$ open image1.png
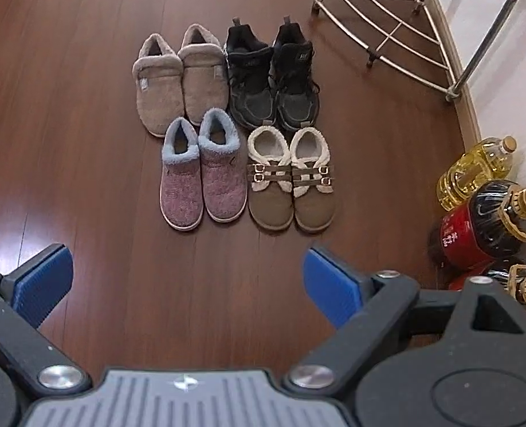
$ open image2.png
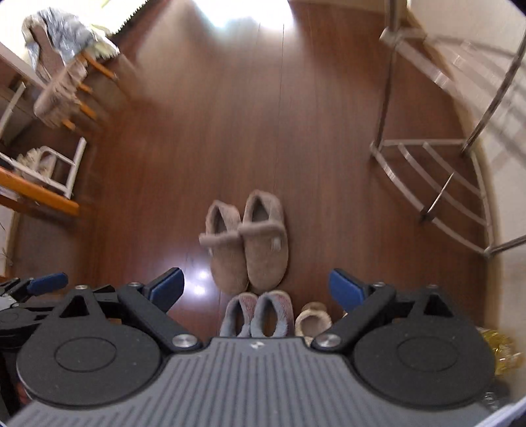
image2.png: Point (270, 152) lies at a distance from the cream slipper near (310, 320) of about 21 inches.
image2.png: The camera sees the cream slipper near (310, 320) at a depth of 23 inches.
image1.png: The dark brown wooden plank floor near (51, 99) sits 42 inches from the camera.
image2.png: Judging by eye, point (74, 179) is 47 inches from the camera.
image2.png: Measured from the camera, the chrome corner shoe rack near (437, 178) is 24 inches away.
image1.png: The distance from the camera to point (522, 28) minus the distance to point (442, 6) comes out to -15 inches.
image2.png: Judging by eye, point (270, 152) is 32 inches from the camera.
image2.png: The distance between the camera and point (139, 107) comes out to 46 inches.
